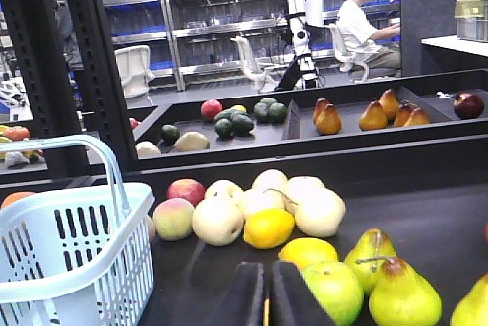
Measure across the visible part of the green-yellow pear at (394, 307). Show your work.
Actual size ~ 7.2 cm
Opposite edges: (378, 325), (424, 278)
Size in the image = sqrt((424 - 378)**2 + (325 - 278)**2) = 66 px
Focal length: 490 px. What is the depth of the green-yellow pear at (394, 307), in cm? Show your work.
Depth = focal length * actual size / size in the image = 490 * 7.2 / 66 = 53.5 cm
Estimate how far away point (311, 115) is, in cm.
166.9
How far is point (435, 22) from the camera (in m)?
3.146
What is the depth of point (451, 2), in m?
3.096
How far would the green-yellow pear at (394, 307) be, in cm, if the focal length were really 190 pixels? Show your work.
Depth = focal length * actual size / size in the image = 190 * 7.2 / 66 = 20.7 cm
